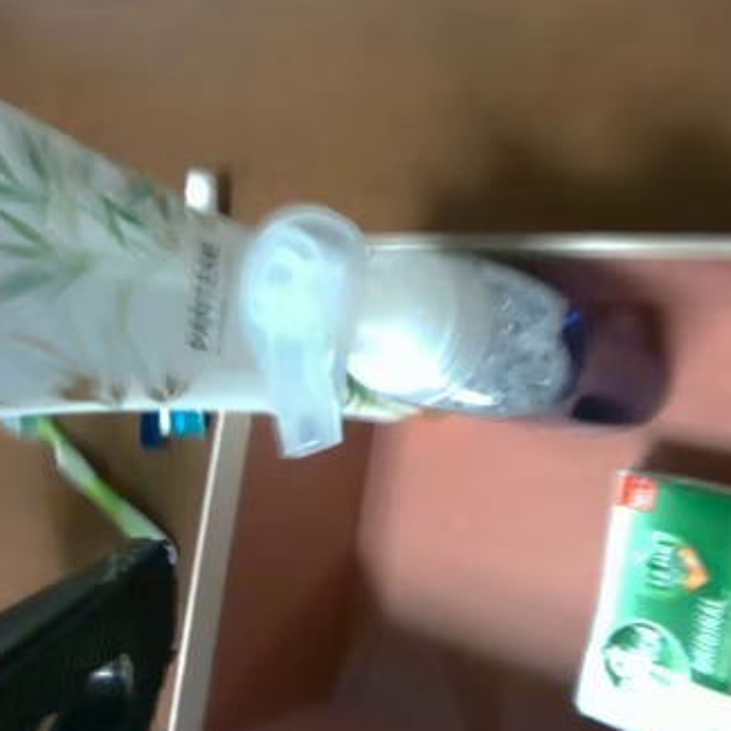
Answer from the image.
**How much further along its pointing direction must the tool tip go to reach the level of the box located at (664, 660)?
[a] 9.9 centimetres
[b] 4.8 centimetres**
[a]

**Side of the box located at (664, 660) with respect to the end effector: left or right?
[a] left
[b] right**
[b]

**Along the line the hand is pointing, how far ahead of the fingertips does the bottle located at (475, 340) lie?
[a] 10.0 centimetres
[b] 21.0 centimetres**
[a]

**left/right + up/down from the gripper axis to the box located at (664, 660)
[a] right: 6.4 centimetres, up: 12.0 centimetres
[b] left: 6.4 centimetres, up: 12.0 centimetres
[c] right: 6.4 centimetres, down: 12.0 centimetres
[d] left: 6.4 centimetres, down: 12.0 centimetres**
[c]

